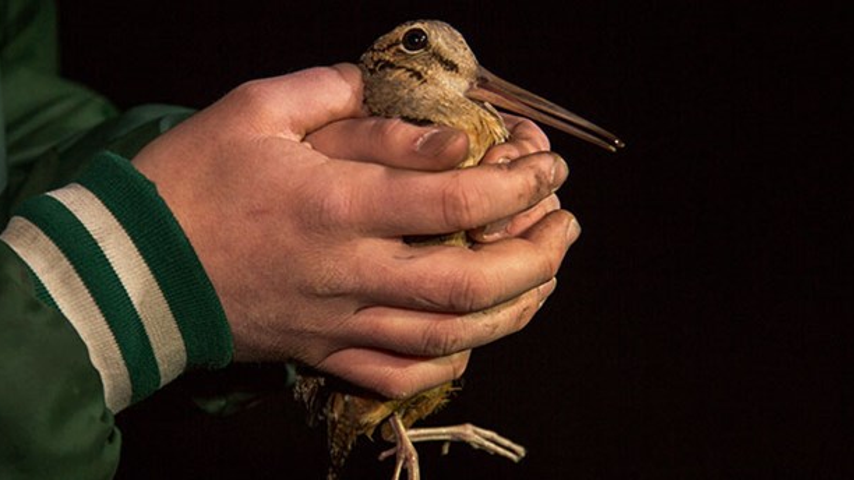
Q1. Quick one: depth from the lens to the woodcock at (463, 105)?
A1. approximately 65.4 centimeters

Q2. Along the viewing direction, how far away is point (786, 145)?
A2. approximately 93.2 centimeters

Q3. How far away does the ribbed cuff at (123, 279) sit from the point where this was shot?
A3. approximately 55.0 centimeters

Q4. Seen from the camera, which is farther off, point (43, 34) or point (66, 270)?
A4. point (43, 34)

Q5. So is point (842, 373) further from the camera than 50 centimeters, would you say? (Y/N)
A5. Y

